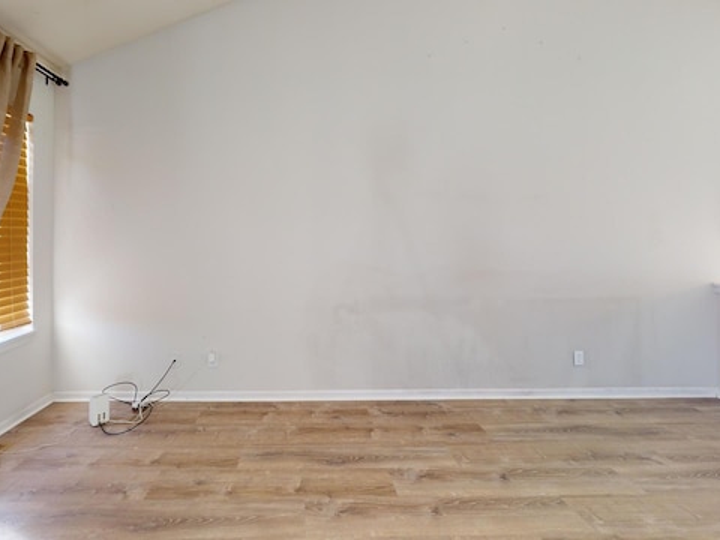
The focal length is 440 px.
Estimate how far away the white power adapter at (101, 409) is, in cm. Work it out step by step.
Edges: (97, 395), (97, 426)
Real size ≈ 21.3 cm
Apparent size = 426 − 395 = 31 px
Distance = focal length × real size ÷ apparent size = 440 × 21.3 ÷ 31 = 302.3 cm
